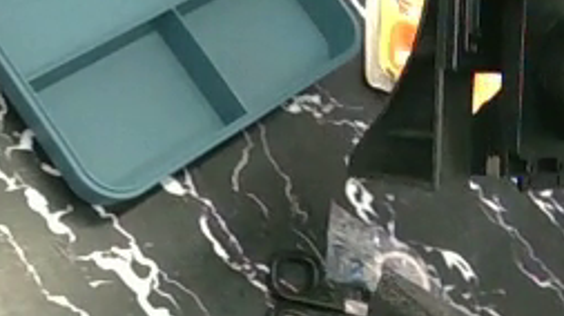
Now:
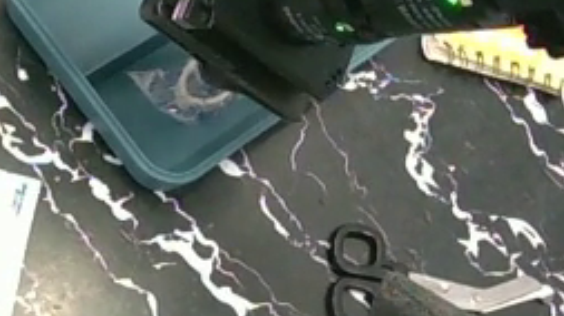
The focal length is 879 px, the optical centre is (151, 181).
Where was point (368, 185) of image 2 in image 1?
[309, 210]
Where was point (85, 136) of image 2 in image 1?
[24, 144]
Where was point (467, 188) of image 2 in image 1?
[404, 218]
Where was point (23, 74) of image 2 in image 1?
out of view
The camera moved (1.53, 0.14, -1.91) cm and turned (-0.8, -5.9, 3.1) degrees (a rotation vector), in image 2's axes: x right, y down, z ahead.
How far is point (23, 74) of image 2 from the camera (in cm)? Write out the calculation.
In image 1: out of view, so can't triangulate
Depth by eye ≈ 47.7 cm
